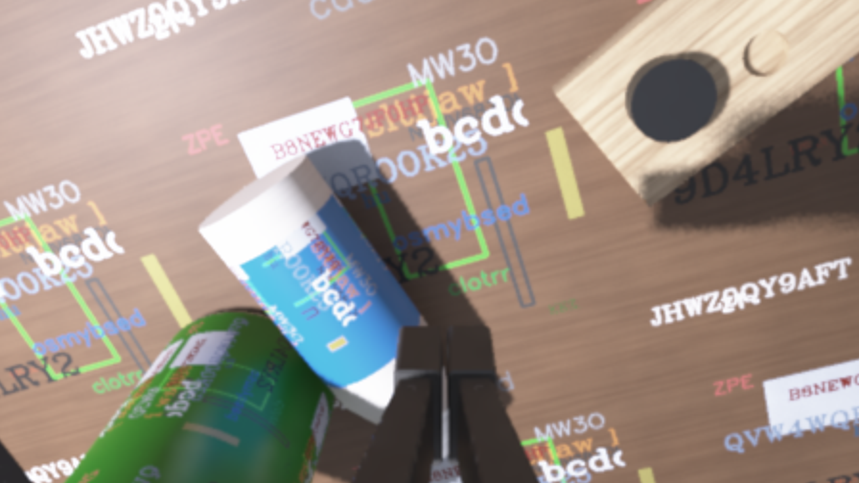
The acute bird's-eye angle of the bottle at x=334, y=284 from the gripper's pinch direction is 59°.
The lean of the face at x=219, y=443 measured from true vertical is 0°.
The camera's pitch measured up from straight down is 25°.
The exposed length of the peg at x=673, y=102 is 1 cm.
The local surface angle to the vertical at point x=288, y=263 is 77°.
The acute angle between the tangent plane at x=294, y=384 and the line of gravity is 0°.
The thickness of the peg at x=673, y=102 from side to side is 3 cm.
